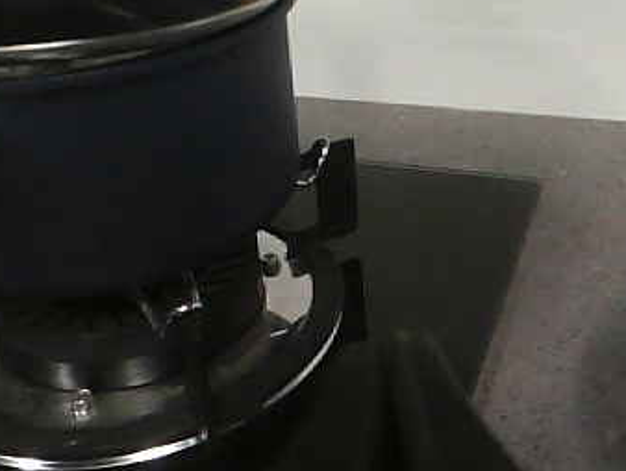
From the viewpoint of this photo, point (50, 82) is 27.1 centimeters away.
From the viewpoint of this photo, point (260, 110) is 32.0 centimeters away.
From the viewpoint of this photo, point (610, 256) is 43.1 centimeters away.
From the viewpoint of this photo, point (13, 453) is 33.7 centimeters away.
